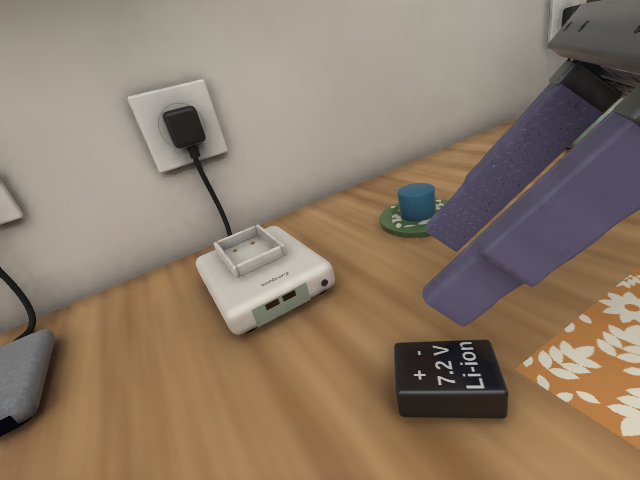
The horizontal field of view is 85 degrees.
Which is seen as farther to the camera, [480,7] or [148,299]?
[480,7]

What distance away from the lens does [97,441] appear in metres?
0.22

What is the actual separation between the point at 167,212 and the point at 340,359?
0.975ft

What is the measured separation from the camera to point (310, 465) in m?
0.18

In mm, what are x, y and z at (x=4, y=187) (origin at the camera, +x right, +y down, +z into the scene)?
(-306, -51, 337)

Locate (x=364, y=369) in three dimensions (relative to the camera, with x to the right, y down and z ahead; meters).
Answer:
(0.029, 0.085, 0.229)

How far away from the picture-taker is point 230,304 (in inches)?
10.83

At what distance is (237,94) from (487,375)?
395 millimetres

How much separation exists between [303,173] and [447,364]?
36.2cm

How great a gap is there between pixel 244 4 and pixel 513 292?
0.41m

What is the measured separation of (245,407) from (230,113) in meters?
0.34

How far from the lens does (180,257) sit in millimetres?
451

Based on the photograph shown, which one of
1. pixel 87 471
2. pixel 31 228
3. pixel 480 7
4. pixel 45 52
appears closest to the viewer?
pixel 87 471

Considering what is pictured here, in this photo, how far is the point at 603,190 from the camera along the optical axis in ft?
0.37

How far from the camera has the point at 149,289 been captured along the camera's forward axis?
39.0cm

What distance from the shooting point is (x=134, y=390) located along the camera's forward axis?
0.26m

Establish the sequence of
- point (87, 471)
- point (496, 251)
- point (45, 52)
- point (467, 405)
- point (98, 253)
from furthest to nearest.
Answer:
point (98, 253) > point (45, 52) > point (87, 471) > point (467, 405) > point (496, 251)

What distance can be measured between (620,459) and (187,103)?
44.6 cm

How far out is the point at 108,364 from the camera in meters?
0.29

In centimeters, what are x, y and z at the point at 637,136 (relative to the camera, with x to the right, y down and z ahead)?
(9.3, -3.0, 10.2)

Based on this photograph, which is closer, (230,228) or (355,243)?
(355,243)

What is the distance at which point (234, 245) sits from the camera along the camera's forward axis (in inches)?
14.59

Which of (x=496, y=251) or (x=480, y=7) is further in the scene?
(x=480, y=7)
